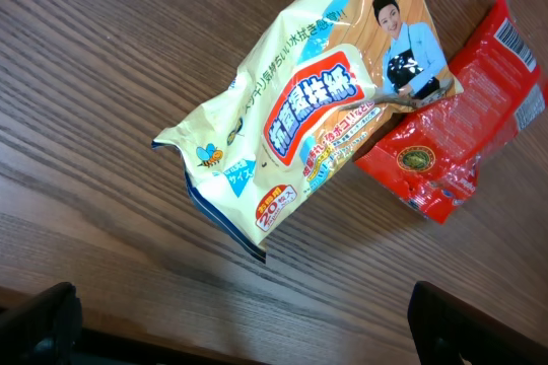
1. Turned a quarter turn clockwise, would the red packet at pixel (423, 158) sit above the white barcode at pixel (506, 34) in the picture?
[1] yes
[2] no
1
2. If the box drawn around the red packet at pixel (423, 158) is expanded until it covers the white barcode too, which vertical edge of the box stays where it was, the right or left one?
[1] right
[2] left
2
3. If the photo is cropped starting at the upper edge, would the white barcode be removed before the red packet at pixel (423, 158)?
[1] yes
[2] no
1
